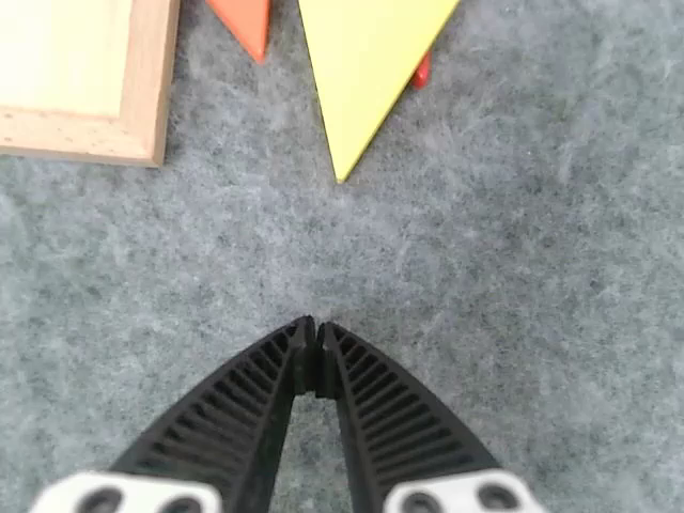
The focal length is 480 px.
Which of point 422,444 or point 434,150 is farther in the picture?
point 434,150

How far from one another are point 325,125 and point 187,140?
1.58 inches

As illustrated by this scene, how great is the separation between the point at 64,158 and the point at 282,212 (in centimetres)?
6.1

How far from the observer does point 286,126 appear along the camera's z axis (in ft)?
0.470

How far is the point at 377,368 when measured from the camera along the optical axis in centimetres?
10.8

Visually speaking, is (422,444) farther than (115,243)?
No

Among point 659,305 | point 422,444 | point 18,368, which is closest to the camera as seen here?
point 422,444

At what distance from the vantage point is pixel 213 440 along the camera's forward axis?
0.084m

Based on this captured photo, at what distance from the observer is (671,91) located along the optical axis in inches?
6.18

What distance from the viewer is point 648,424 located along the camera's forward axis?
148 millimetres

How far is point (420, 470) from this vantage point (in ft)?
0.263

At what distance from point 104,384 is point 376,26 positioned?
121mm

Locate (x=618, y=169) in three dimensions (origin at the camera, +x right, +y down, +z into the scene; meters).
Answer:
(0.088, -0.026, 0.153)

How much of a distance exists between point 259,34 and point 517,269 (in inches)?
3.99

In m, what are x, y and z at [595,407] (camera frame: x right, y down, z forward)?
(0.078, 0.047, 0.146)

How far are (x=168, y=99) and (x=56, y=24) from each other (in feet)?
0.120

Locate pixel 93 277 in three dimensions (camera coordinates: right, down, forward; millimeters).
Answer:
(-67, 7, 134)

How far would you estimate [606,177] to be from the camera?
0.153m

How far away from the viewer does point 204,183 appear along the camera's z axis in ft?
0.458

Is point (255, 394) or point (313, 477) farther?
point (313, 477)

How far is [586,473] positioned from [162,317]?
0.131 meters

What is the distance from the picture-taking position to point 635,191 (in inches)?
6.05

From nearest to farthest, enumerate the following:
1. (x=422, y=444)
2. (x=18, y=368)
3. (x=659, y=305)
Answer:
(x=422, y=444), (x=18, y=368), (x=659, y=305)
